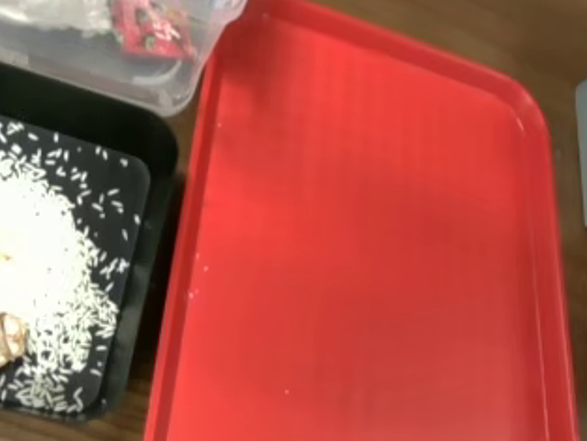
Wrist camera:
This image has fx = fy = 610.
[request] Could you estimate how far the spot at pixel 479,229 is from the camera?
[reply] That's 48.1 cm.
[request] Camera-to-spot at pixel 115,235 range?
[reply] The depth is 36.9 cm.
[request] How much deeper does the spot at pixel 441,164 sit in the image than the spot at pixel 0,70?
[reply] Just about 14.5 cm.
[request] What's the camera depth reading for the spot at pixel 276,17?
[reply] The camera is 48.4 cm from the spot at pixel 276,17.
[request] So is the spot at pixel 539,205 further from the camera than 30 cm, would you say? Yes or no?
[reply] yes
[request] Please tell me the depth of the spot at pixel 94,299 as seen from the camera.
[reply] It's roughly 34.9 cm from the lens.
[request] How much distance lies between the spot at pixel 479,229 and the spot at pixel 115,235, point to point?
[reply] ~27.7 cm
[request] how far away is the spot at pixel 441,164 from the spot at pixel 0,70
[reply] Straight line: 32.2 cm.
